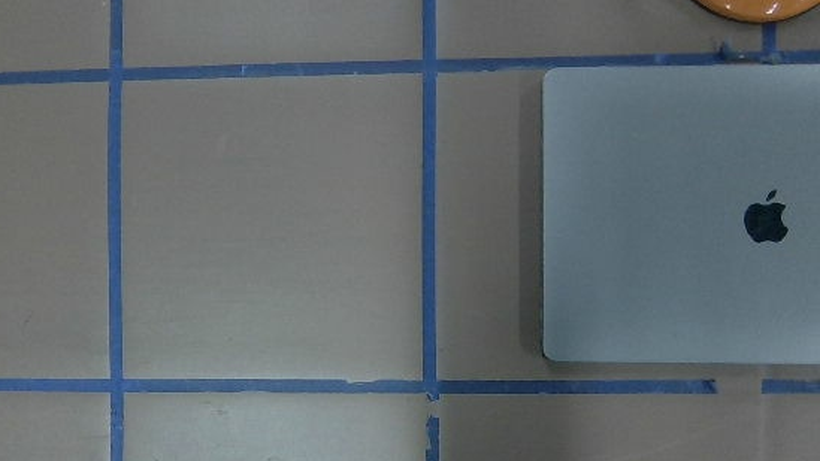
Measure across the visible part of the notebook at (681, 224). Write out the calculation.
True span ~ 20.3 cm
Edge pixels: (681, 67), (681, 361)
Apparent span = 361 - 67 = 294 px
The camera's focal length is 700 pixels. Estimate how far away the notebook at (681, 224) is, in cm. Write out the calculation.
Distance = focal length * true span / apparent span = 700 * 20.3 / 294 = 48.3 cm
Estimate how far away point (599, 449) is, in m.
0.50
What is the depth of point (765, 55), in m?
0.47
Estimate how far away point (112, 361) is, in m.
0.52
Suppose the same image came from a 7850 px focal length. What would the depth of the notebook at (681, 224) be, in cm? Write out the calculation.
Distance = focal length * true span / apparent span = 7850 * 20.3 / 294 = 542.0 cm
